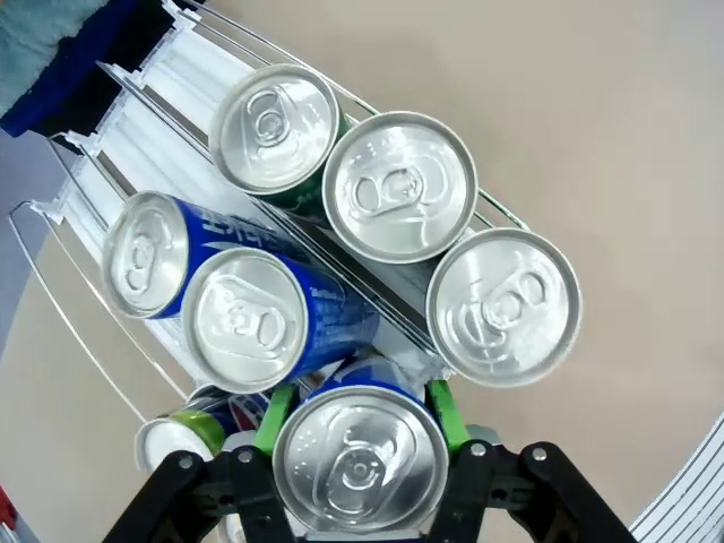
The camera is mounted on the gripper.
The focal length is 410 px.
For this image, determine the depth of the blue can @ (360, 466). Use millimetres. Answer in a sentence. Measured from the camera, the blue can @ (360, 466) is 106 mm away.
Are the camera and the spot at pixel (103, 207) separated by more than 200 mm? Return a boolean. True
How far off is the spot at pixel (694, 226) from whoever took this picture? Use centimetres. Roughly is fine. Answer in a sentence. The distance between the lens and the spot at pixel (694, 226) is 24 cm.
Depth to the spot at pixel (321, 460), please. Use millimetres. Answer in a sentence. The camera is separated from the spot at pixel (321, 460) by 109 mm.
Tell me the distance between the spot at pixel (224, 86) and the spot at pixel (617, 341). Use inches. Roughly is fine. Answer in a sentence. The actual distance between the spot at pixel (224, 86) and the spot at pixel (617, 341) is close to 14 in.
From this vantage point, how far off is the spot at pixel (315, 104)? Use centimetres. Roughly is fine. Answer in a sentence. The range from the camera to the spot at pixel (315, 104) is 14 cm.
